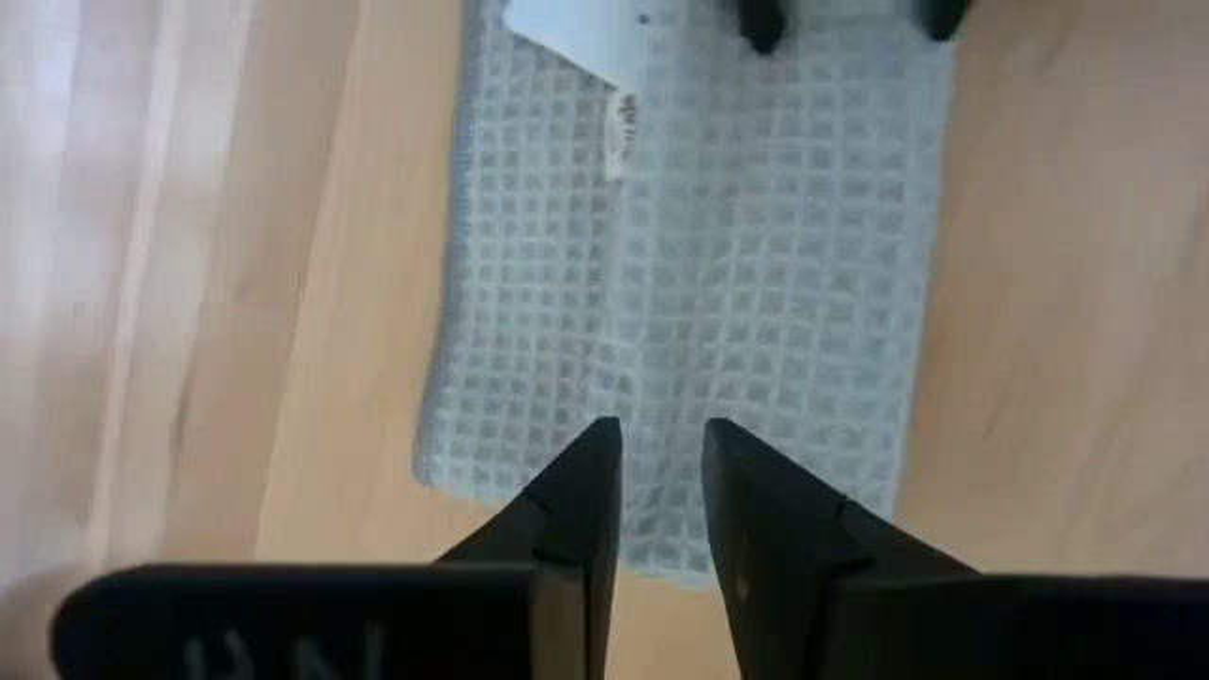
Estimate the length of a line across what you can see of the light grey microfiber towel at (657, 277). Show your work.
True span: about 13.5 cm
Edges: (447, 255), (924, 306)
Span in the image = sqrt((924 - 447)^2 + (306 - 255)^2) = 480 px
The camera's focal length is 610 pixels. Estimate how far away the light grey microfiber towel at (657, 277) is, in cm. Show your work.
Distance = focal length * true span / span in the image = 610 * 13.5 / 480 = 17.2 cm
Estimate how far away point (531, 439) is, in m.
0.184
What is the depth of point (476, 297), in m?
0.189
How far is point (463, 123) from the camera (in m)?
0.186
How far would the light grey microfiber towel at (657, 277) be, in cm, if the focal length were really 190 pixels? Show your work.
Distance = focal length * true span / span in the image = 190 * 13.5 / 480 = 5.3 cm
